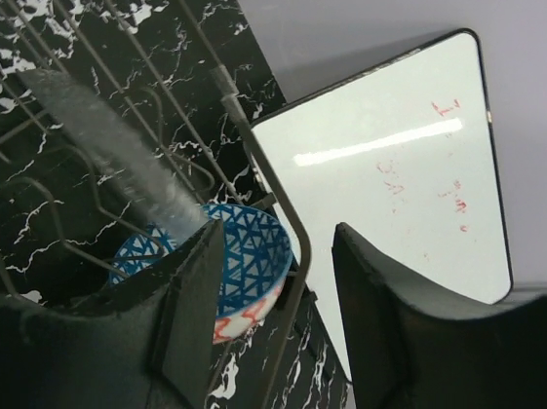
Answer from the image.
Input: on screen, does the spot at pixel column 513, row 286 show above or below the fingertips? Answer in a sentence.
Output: The spot at pixel column 513, row 286 appears below the fingertips in the camera image.
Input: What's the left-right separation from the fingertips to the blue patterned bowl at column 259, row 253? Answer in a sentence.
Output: With respect to the gripper tips, the lateral displacement of the blue patterned bowl is 0.5 inches to the left.
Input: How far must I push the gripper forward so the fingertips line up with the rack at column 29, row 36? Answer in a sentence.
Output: For the fingertips to be even with the rack, the arm must advance 6.5 inches.
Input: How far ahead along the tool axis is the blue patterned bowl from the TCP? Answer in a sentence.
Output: To be level with the blue patterned bowl, the gripper must still advance 1.9 inches.
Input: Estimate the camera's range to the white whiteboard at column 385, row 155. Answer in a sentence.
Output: Relative to the camera, the white whiteboard sits at a depth of 17.5 inches.
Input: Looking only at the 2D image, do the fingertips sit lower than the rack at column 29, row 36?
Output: Yes.
